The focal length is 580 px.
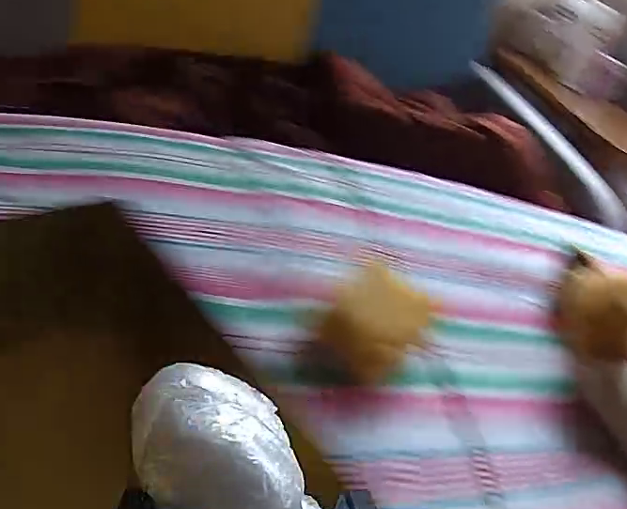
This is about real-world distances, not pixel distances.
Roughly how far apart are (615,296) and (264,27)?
2.417ft

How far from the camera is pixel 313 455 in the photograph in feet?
0.674

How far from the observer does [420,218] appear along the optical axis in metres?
0.490

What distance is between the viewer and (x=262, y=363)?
0.973 ft

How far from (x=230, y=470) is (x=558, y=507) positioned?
0.905 ft

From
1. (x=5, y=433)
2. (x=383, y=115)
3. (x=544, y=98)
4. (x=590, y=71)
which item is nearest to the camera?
(x=5, y=433)

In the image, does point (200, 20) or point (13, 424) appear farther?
point (200, 20)

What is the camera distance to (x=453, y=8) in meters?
1.009

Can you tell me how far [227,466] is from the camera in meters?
0.097

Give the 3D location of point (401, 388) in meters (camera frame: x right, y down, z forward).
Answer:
(0.051, 0.075, 0.320)

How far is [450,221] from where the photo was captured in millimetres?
508

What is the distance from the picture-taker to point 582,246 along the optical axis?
60.0cm

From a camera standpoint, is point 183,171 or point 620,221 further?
point 620,221

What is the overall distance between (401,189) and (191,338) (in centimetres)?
31.3

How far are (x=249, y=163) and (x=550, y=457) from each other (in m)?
0.308

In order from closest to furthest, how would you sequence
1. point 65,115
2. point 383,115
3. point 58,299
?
1. point 58,299
2. point 65,115
3. point 383,115

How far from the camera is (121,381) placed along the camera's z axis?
0.845 feet

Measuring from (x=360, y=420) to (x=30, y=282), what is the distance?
0.185 m

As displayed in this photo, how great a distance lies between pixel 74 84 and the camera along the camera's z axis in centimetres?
58.3

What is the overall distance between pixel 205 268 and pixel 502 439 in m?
0.205

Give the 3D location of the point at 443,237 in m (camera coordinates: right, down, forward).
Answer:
(0.109, -0.017, 0.480)

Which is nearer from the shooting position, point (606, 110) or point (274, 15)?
point (274, 15)

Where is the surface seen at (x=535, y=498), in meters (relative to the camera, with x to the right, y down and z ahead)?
(0.131, 0.133, 0.292)
